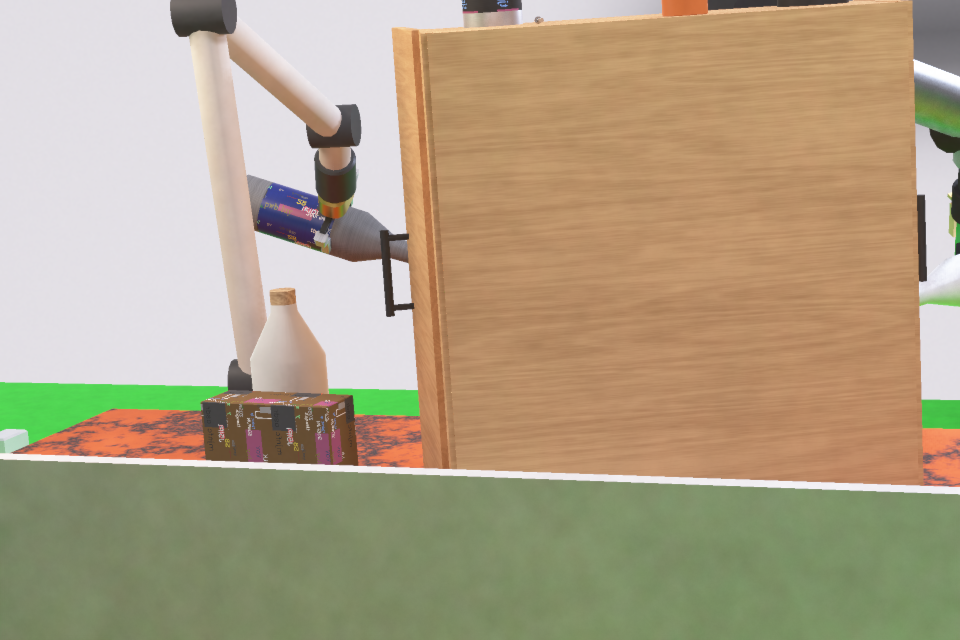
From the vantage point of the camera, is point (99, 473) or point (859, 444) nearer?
point (99, 473)

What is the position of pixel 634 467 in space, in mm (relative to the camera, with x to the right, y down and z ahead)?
(161, 154, 1929)

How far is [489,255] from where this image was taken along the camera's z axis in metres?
1.883

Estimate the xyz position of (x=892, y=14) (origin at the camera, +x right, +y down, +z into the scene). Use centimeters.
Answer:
(41.4, -30.7, 185.8)

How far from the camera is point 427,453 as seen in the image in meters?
2.298

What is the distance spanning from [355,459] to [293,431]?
81 millimetres

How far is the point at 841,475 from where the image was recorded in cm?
194.0

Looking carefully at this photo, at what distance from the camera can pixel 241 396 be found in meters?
2.046

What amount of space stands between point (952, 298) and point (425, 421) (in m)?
0.895

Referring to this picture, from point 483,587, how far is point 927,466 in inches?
37.97

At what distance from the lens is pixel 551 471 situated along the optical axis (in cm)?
192.6

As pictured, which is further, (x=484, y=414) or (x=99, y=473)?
(x=484, y=414)

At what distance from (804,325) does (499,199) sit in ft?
1.123

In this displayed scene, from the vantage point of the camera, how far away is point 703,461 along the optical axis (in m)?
1.931

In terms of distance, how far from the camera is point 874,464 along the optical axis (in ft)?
6.364

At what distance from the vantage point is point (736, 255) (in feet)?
6.215

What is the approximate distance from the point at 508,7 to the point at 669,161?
0.252 m

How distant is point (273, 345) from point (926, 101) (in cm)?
97.1

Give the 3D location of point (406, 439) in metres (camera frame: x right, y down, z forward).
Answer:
(-0.107, 0.174, 2.694)

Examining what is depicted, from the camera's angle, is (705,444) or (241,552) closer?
(241,552)

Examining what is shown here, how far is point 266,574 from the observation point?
65.67 inches
